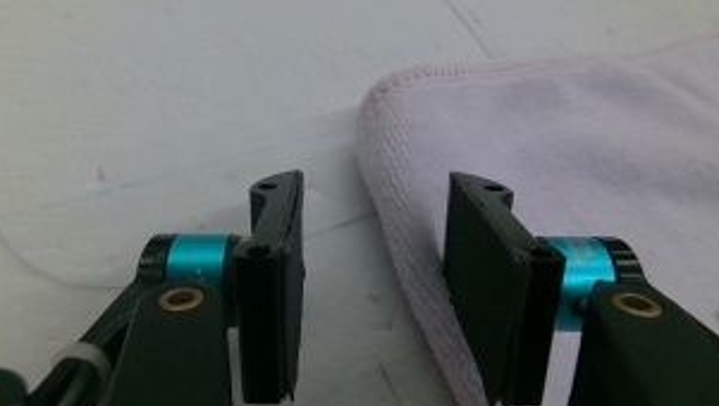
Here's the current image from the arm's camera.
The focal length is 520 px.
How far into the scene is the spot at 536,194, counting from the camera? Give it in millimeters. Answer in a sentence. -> The spot at 536,194 lies at roughly 129 mm from the camera.
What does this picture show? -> Two black gripper jaws with shiny blue parts are held open over the edge of a pale pinkish-purple cloth lying on a scuffed white surface.
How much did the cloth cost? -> Can't tell from the photo.
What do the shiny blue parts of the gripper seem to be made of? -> Coloured metal, it seems.
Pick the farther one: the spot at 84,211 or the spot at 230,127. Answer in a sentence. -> Between the spot at 84,211 and the spot at 230,127, the object deeper in the scene is the spot at 230,127.
